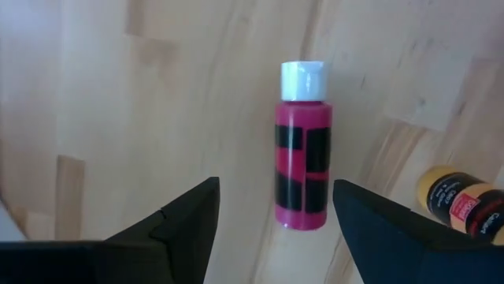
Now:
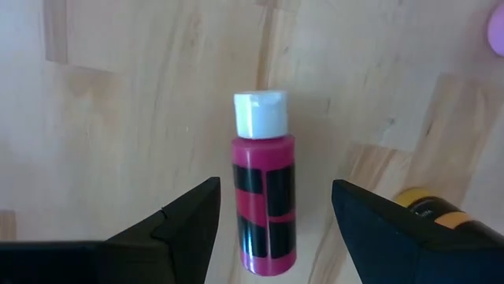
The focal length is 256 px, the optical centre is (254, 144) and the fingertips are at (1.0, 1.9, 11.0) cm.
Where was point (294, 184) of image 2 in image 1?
[329, 146]
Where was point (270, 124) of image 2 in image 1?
[312, 88]
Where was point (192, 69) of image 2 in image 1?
[245, 43]
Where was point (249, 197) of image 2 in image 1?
[288, 153]
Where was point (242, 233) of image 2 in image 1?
[277, 187]
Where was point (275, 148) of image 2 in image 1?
[316, 110]
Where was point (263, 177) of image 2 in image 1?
[304, 134]
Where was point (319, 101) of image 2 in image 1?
[355, 77]
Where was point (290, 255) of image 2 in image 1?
[322, 215]
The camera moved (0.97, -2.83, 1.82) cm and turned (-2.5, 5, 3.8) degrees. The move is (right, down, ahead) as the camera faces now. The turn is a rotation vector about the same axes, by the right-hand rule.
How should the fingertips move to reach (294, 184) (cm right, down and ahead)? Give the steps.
Match in image 1: (329, 146)
Lens distortion: small
With the camera's turn undone = (329, 146) rotated by (2.5, -5, -3.8) degrees = (305, 131)
Parallax in y = 131 - 184 = -53 px
Pixels from centre = 131 - 144 = -13 px
Depth = (focal length * move down - pixels from centre * move ahead) / parallax = (256 * (-2.83) - (-13) * 1.82) / (-53) = (-724.48 - (-23.66)) / (-53) = -700.82 / (-53) = 13.2 cm
Right of the camera = (x - centre x) * depth / focal length = (294 - 254) * 13.2 / 256 = 2.1 cm
Down from the camera = (y - centre y) * depth / focal length = (184 - 144) * 13.2 / 256 = 2.1 cm
From the fingertips = (right, down, depth) - fingertips = (2.1, 2.1, 13.2) - (1.0, 1.9, 11.0) = (1.1, 0.2, 2.2) cm
Between the fingers? no
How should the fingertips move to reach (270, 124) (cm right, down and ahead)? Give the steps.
Match in image 1: (312, 88)
Lens distortion: small
With the camera's turn undone = (312, 88) rotated by (2.5, -5, -3.8) degrees = (285, 74)
Parallax in y = 74 - 124 = -50 px
Pixels from centre = 74 - 144 = -70 px
Depth = (focal length * move down - pixels from centre * move ahead) / parallax = (256 * (-2.83) - (-70) * 1.82) / (-50) = (-724.48 - (-127.4)) / (-50) = -597.08 / (-50) = 11.9 cm
Right of the camera = (x - centre x) * depth / focal length = (270 - 254) * 11.9 / 256 = 0.7 cm
Down from the camera = (y - centre y) * depth / focal length = (124 - 144) * 11.9 / 256 = -0.9 cm
From the fingertips = (right, down, depth) - fingertips = (0.7, -0.9, 11.9) - (1.0, 1.9, 11.0) = (-0.3, -2.8, 0.9) cm
Between the fingers? no
